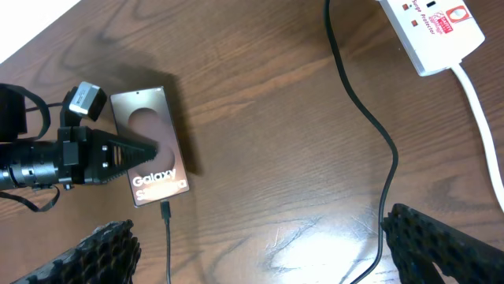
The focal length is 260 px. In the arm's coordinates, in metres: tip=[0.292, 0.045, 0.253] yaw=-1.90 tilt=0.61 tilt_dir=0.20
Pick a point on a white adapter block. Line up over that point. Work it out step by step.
White adapter block: at (436, 28)
Spot straight below the gripper: (317, 184)
Gap right in the picture: about 0.135 m
Gap up in the picture: about 0.176 m
Picture right, in the arm's axes = (cos(yaw), sin(yaw)) = (cos(-1.90), sin(-1.90)) = (-0.323, -0.946)
Picture up, in the arm's axes = (-sin(yaw), cos(yaw)) = (0.946, -0.323)
Move = gap right * picture right + gap up * picture up = 0.135 * (-0.323, -0.946) + 0.176 * (0.946, -0.323) = (0.123, -0.185) m
New position = tip + move = (0.292, 0.045) + (0.123, -0.185) = (0.415, -0.140) m
Distance to move = sqrt(0.123^2 + (-0.185)^2) = 0.222 m
Lined up to begin with (within 0.02 m)? 0.222 >= 0.02, so no
